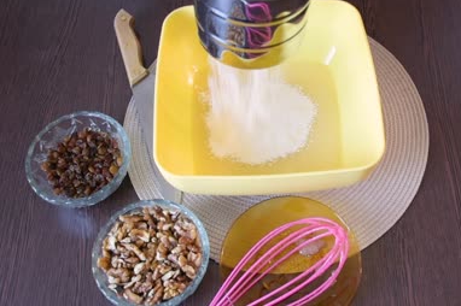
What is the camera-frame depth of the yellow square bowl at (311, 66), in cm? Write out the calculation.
Edges: (154, 96), (380, 96)
Physical span parallel to the image plane ~ 27.8 cm
Apparent span = 380 - 154 = 226 px
Focal length ~ 510 px
Distance from the camera = focal length * physical span / apparent span = 510 * 27.8 / 226 = 62.7 cm
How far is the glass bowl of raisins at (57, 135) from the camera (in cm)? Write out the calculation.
Edges: (25, 158), (130, 157)
Physical span parallel to the image plane ~ 12.3 cm
Apparent span = sqrt((130 - 25)**2 + (158 - 157)**2) = 105 px
Distance from the camera = focal length * physical span / apparent span = 510 * 12.3 / 105 = 59.7 cm
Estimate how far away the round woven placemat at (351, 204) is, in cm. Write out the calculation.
Edges: (131, 149), (429, 149)
Physical span parallel to the image plane ~ 35.6 cm
Apparent span = 429 - 131 = 298 px
Distance from the camera = focal length * physical span / apparent span = 510 * 35.6 / 298 = 60.9 cm
